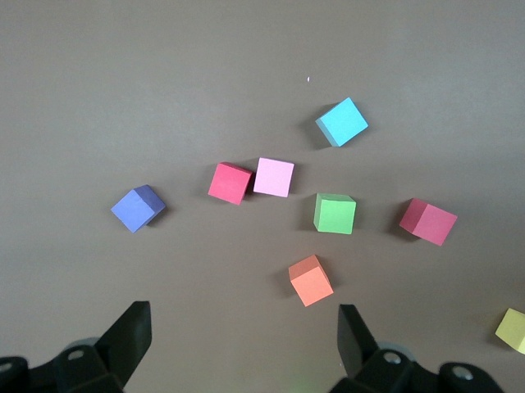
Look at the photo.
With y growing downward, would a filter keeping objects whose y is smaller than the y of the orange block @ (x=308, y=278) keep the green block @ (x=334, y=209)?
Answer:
yes
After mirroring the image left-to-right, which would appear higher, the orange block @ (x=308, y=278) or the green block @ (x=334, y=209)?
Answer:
the green block
